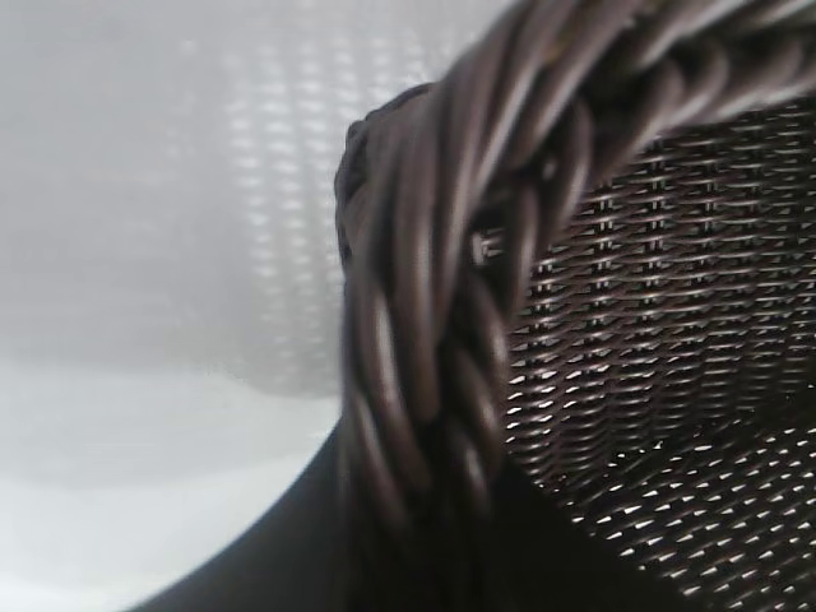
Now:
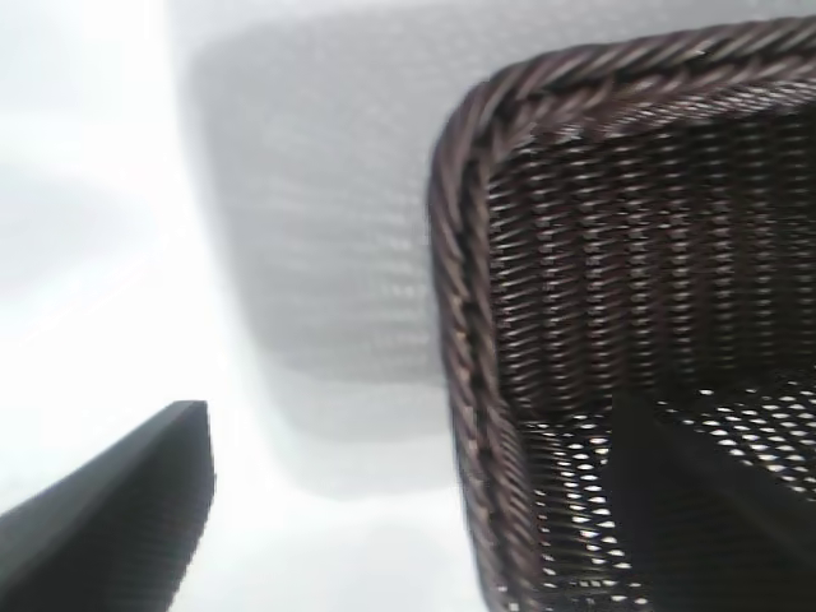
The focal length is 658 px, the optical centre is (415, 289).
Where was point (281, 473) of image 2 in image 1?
out of view
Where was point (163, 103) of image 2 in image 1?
out of view
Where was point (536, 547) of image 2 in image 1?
out of view
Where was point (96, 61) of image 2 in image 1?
out of view
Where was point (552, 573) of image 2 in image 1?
out of view
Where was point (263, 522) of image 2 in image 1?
out of view
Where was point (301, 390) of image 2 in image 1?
[5, 434]
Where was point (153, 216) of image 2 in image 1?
out of view
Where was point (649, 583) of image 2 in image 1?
on the gripper
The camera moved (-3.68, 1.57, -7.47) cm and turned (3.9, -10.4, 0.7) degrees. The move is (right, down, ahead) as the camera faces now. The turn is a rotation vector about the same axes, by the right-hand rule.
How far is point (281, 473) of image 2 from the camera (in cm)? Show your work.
Match in image 1: out of view, so can't triangulate
Depth by eye ~ 30.6 cm
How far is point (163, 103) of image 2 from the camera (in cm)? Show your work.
Match in image 1: out of view, so can't triangulate
Depth by eye ~ 26.7 cm
